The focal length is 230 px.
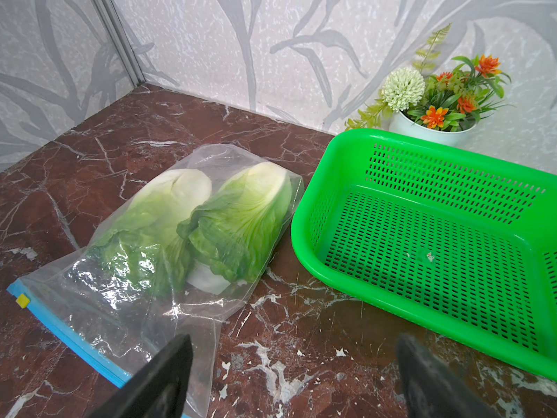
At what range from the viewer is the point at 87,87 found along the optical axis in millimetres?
651

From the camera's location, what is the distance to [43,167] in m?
0.501

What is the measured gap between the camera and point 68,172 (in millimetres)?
491

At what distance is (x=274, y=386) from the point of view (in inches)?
10.63

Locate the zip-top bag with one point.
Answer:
(137,307)

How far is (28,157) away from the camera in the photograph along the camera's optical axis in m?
0.521

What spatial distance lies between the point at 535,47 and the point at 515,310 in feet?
1.180

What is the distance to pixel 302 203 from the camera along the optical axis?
300mm

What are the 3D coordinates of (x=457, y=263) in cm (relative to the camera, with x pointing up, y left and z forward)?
(-7.6, -27.2, 34.0)

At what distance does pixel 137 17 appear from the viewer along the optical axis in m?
0.612

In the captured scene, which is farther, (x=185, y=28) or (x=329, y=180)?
(x=185, y=28)

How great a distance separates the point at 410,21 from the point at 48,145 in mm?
755

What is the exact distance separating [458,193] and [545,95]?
0.660 ft

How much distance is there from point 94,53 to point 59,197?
41.0 centimetres

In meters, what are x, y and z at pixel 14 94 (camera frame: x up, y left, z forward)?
(0.230, 0.566, 0.542)

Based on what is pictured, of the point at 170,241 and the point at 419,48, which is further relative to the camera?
the point at 419,48

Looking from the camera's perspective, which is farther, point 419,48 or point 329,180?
point 419,48

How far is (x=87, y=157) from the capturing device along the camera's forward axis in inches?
20.35
